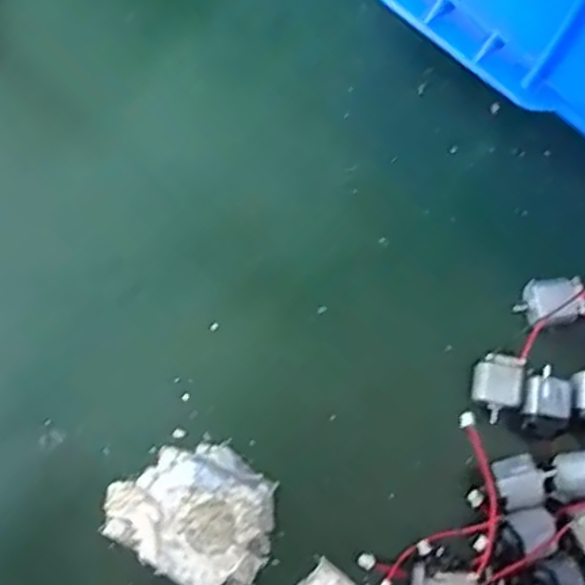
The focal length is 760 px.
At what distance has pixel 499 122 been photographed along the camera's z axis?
34.9 centimetres

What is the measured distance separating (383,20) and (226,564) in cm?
25.2

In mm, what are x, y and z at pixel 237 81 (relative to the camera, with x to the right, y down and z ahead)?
(-26, -98, 359)

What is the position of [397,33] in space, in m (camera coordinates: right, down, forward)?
(0.049, -0.120, 0.359)

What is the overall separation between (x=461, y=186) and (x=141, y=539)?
20.4cm

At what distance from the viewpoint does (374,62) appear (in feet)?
1.172

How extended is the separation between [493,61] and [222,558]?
236mm

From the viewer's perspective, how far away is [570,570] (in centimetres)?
28.8

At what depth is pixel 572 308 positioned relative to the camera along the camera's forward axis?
1.032 ft

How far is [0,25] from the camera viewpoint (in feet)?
1.213

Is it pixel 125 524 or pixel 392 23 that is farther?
pixel 392 23

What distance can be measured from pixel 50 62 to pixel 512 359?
0.828 feet

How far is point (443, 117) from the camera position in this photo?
13.78 inches

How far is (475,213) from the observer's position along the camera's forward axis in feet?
1.116

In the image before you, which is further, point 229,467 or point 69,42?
point 69,42

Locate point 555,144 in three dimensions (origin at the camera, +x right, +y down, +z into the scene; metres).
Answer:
(0.118, -0.066, 0.347)

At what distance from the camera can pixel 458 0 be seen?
330 mm

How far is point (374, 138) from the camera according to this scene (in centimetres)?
34.8

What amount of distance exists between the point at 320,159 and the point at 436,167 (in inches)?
2.06

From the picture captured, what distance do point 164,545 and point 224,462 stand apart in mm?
40

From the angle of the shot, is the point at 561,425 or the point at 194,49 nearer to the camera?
the point at 561,425
